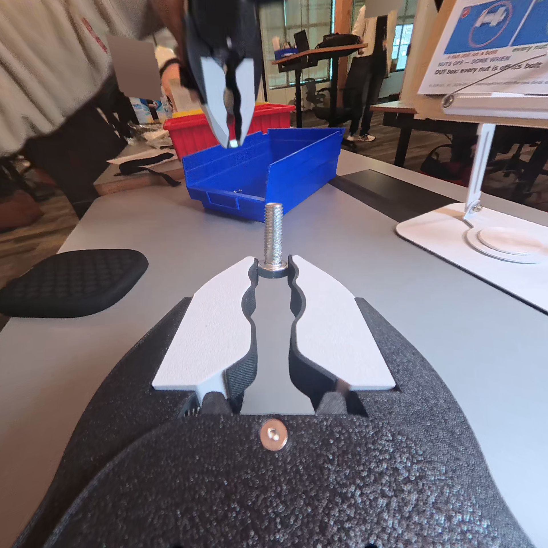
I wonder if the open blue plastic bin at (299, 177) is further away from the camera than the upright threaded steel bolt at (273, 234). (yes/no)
Yes.
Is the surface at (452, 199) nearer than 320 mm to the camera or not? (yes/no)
No.
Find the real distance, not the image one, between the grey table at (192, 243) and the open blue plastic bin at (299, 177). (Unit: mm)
225 mm.
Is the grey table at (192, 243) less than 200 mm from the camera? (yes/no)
No.
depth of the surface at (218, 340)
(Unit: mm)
76 mm.
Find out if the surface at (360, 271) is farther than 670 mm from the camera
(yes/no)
No.
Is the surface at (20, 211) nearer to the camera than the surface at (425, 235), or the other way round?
The surface at (425, 235).
